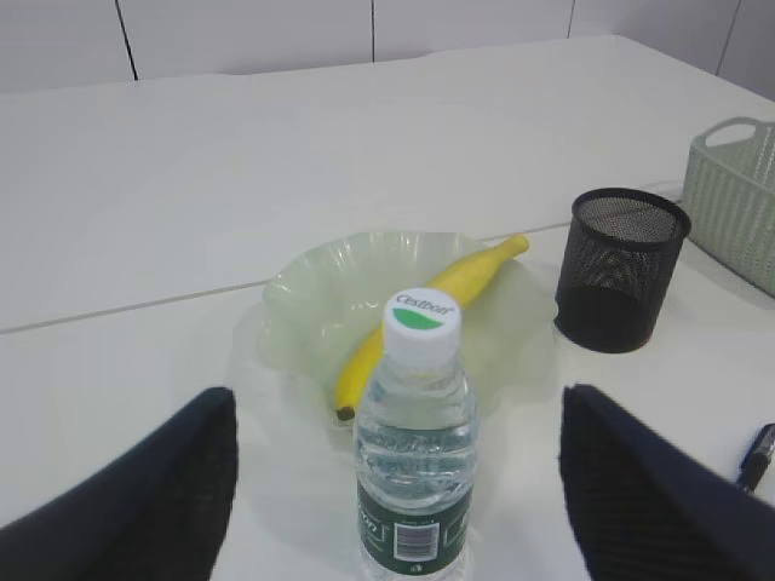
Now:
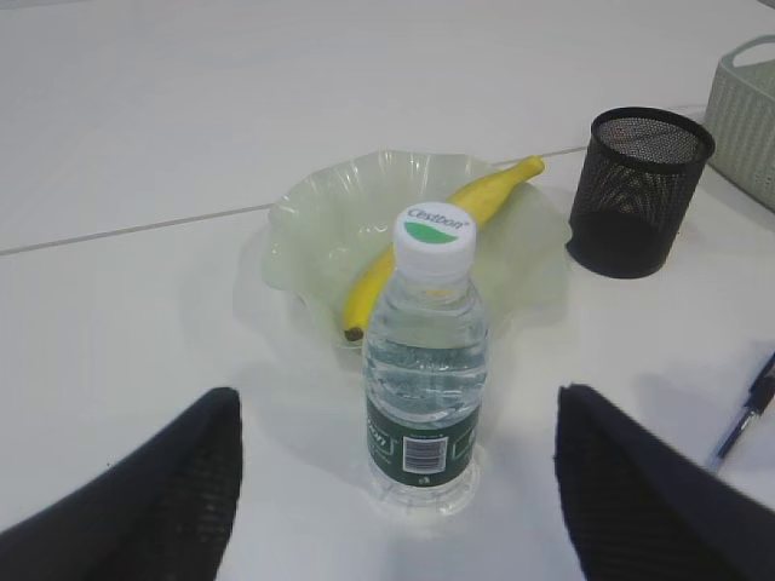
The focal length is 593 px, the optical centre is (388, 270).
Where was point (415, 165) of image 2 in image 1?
[406, 242]
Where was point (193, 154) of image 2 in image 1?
[189, 233]
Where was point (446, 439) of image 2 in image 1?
[437, 526]
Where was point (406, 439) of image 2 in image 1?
[397, 526]
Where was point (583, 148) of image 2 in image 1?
[567, 224]
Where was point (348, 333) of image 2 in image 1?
[339, 412]
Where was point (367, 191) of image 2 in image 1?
[359, 269]
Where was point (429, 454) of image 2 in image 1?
[421, 541]
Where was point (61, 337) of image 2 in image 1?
[51, 419]
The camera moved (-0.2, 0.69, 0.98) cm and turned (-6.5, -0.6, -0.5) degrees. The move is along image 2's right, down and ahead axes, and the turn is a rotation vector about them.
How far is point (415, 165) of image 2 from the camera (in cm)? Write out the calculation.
Match in image 1: (406, 242)
Lens distortion: small
With the camera's turn undone = (406, 242) rotated by (6.5, 0.6, 0.5) degrees = (413, 174)
Disparity in y = 174 - 165 = 9 px, too small to triangulate
Depth by eye ≈ 49.3 cm
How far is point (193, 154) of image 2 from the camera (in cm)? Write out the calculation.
Match in image 1: (189, 233)
Lens distortion: small
With the camera's turn undone = (189, 233) rotated by (6.5, 0.6, 0.5) degrees = (194, 163)
Disparity in y = 163 - 154 = 9 px, too small to triangulate
Depth by eye ≈ 59.2 cm
